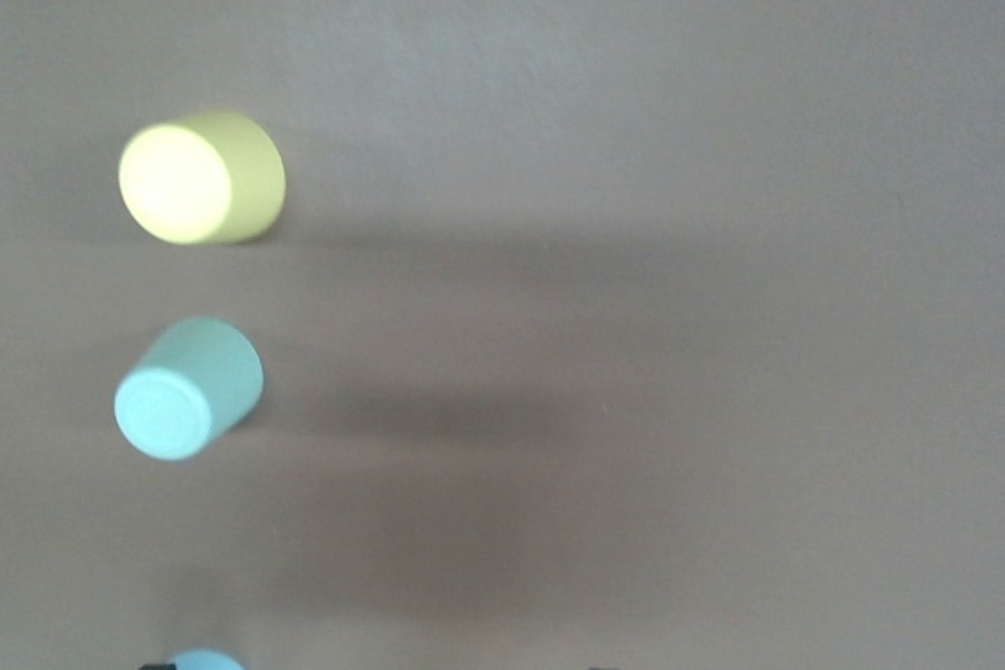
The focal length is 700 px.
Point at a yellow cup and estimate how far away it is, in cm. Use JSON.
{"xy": [203, 174], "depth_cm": 34.1}
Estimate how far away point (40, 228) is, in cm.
43.4
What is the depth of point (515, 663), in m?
0.560
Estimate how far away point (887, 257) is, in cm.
42.6
